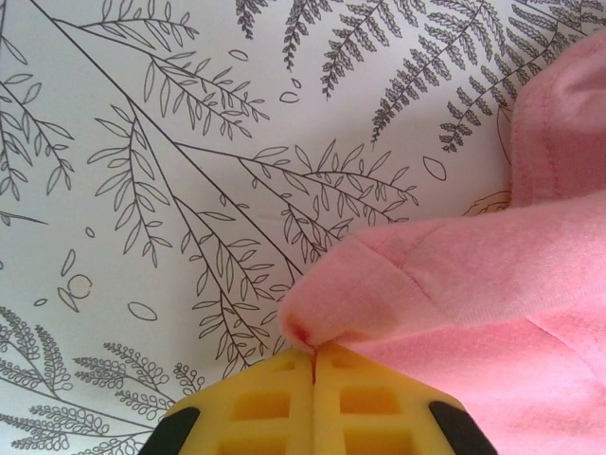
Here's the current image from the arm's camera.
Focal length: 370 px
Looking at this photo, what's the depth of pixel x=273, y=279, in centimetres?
10.1
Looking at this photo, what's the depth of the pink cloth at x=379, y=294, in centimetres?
9.2
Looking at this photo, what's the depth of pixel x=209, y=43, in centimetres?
9.5
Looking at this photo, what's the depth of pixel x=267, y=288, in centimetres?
10.1
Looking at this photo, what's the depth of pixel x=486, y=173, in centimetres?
11.0
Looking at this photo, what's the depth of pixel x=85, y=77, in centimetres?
9.0
